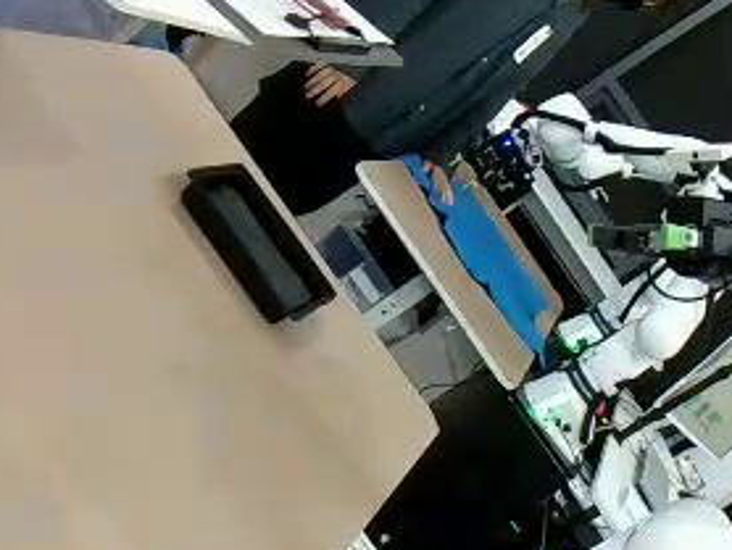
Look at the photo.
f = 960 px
- Judging from the image, how far is the surface at (61, 319) from the surface at (475, 217)? Roughly is fine.
- 7 ft
- What depth would a depth sensor at the camera report for the surface at (61, 319)? Roughly is fine.
- 2 ft
- What's the z-distance of the surface at (306, 451) from the camera? Roughly is fine.
- 3 ft
